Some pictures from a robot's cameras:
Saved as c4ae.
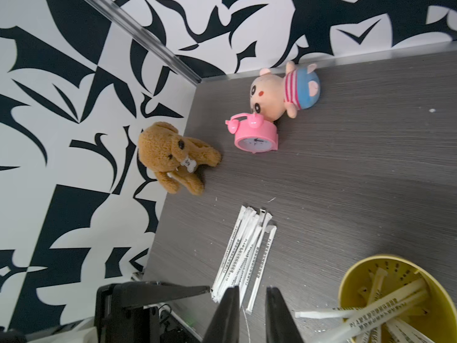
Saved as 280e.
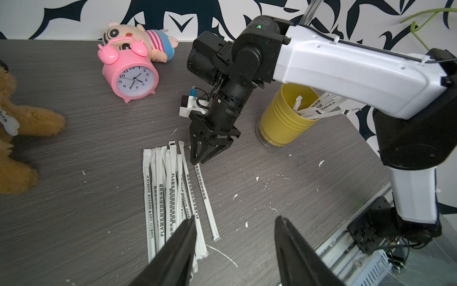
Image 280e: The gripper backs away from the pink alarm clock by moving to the right.
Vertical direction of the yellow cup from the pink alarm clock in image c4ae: down
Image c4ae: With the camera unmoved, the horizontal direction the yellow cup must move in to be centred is left.
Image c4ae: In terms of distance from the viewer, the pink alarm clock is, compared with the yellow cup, farther.
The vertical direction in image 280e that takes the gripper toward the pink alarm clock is up.
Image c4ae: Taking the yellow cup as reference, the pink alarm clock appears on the left side in the photo.
